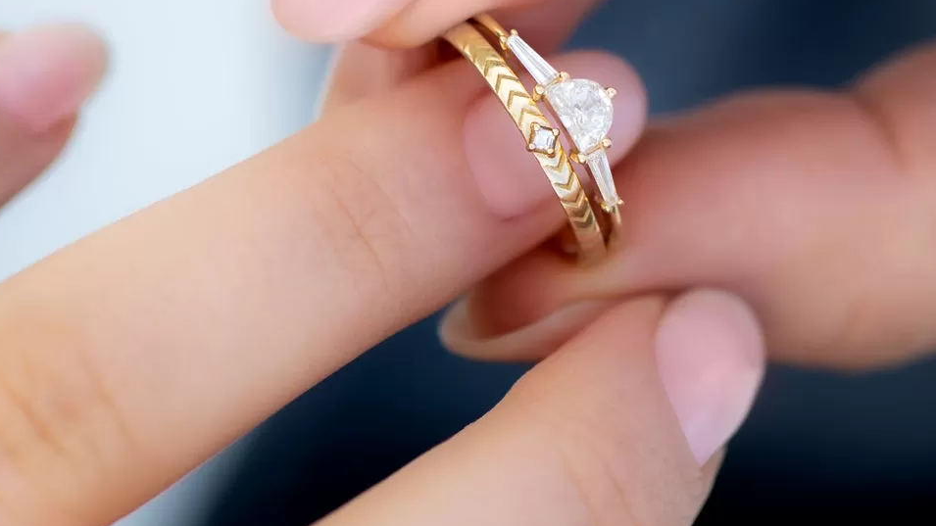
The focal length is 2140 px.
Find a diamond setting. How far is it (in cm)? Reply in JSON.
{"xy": [572, 117], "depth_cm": 14.6}
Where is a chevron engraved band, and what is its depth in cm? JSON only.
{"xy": [535, 135], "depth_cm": 14.4}
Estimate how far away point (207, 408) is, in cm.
14.4
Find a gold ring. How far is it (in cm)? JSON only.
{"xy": [547, 132], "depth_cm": 14.5}
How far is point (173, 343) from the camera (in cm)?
14.3
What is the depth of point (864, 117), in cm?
17.3
